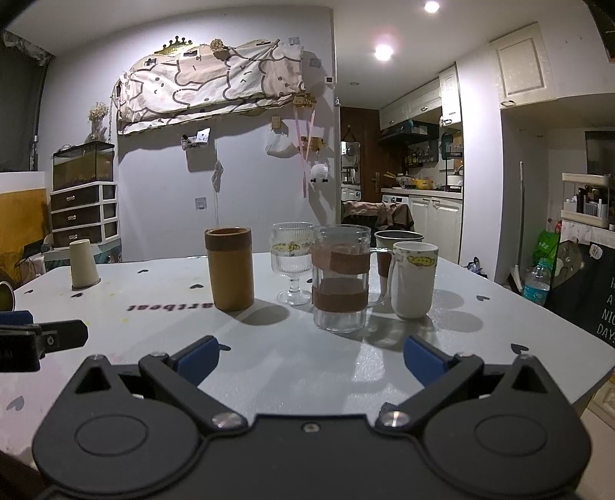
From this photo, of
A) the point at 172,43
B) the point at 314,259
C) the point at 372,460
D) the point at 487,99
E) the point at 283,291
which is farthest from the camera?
the point at 487,99

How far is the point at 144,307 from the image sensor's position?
0.417 metres

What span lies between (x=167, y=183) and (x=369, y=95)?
2394 mm

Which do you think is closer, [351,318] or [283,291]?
[351,318]

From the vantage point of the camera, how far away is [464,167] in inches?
67.86

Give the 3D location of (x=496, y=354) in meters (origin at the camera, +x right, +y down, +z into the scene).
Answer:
(0.209, 0.099, 0.267)

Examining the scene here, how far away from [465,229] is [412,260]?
1.754 m

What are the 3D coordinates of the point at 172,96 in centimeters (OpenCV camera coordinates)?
(-65.7, -79.2, 103.6)

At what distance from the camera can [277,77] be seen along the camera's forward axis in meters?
1.091

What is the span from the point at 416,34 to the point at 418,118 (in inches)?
48.72

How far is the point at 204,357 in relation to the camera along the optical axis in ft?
0.368

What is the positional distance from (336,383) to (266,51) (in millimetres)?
1413

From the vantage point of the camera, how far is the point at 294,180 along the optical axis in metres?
1.272

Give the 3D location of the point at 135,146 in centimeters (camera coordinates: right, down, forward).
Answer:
(-85.8, -58.4, 109.5)

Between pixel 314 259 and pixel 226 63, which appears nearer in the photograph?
pixel 314 259

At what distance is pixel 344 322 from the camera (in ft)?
1.133

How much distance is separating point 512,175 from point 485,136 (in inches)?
12.21

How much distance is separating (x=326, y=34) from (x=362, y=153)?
2233 millimetres

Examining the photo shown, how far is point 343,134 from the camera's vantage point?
10.429 ft

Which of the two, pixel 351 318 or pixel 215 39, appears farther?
pixel 215 39

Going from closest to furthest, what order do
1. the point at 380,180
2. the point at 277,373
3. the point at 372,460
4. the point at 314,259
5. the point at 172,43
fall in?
the point at 372,460
the point at 277,373
the point at 314,259
the point at 172,43
the point at 380,180

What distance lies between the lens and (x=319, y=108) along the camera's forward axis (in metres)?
1.192

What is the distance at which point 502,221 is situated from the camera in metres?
1.425
